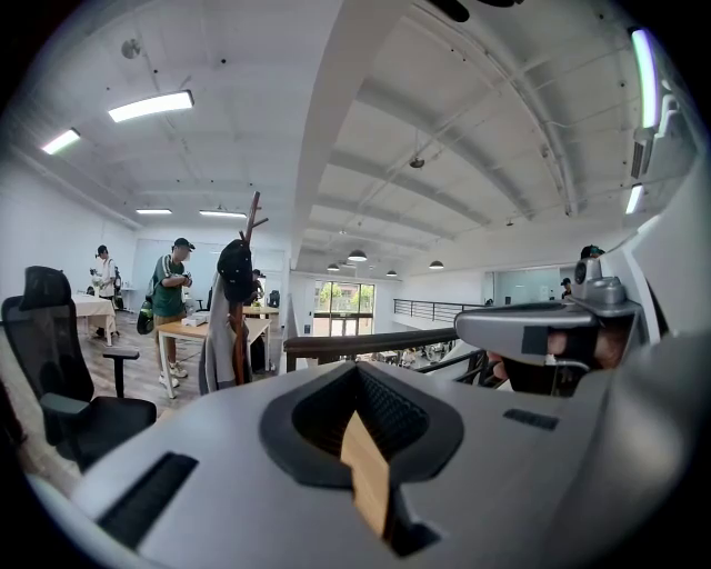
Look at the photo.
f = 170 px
From where the camera sits, does the point at (226, 167) lie nearer than the coat rack? No.
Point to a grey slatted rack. No grey slatted rack in view.
